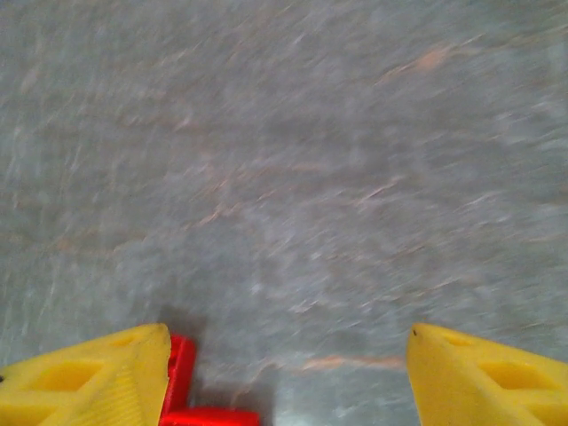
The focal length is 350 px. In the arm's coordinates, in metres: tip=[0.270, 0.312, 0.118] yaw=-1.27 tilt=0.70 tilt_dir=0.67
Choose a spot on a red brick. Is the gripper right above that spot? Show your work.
Red brick: pixel (179, 373)
Going straight down, the gripper lands at: (342, 309)
Offset right in the picture ≈ -0.089 m
Offset up in the picture ≈ -0.035 m
Picture right, in the arm's axes = (cos(yaw), sin(yaw)) = (cos(-1.27), sin(-1.27)) = (0.296, -0.955)
Picture up, in the arm's axes = (-sin(yaw), cos(yaw)) = (0.955, 0.296)
Move = offset right · picture right + offset up · picture up = -0.089 · (0.296, -0.955) + (-0.035) · (0.955, 0.296) = (-0.060, 0.075) m
New position = tip + move = (0.270, 0.312) + (-0.060, 0.075) = (0.210, 0.387) m
Length of the move = √((-0.060)² + 0.075²) = 0.096 m
Lined up (within 0.02 m)? 0.096 ≥ 0.02, so no
